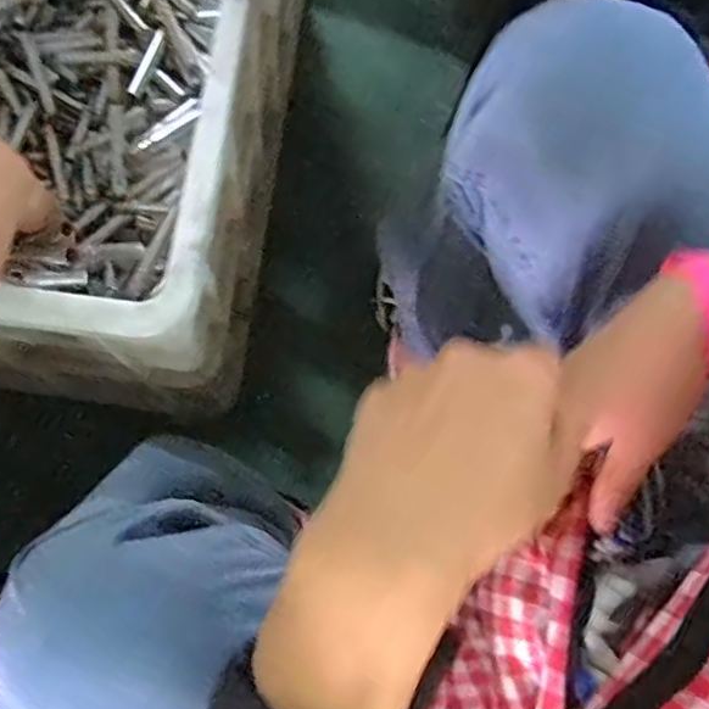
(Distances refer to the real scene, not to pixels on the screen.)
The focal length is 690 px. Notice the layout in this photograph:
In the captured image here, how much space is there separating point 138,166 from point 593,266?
455mm

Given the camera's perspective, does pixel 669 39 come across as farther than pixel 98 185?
No

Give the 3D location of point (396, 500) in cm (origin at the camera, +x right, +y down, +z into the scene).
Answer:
(1.2, 4.4, 20.8)

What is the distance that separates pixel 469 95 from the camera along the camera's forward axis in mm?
454

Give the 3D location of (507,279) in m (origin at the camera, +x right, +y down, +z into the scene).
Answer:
(0.102, -0.051, 0.477)

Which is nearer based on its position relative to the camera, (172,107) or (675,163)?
(675,163)

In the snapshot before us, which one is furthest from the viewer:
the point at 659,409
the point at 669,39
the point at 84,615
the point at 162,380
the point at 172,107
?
the point at 172,107

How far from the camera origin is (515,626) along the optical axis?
0.396m

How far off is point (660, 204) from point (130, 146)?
0.490 metres

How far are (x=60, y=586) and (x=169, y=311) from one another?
0.566ft

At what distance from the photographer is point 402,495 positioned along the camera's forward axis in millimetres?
209

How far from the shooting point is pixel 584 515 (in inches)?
15.31

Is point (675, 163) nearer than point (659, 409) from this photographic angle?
No

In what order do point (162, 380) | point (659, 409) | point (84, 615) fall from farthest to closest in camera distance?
point (162, 380)
point (659, 409)
point (84, 615)

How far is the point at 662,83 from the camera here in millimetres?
408

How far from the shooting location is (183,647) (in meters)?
0.298

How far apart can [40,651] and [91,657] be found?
0.078ft

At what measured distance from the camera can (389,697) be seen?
192 mm

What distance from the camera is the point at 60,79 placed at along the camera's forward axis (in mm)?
720

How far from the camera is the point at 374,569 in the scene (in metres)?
0.197

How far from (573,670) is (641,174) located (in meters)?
0.276

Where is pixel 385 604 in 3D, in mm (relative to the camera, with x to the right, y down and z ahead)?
(8, 70, 194)

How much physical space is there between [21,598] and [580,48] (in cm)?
41.4
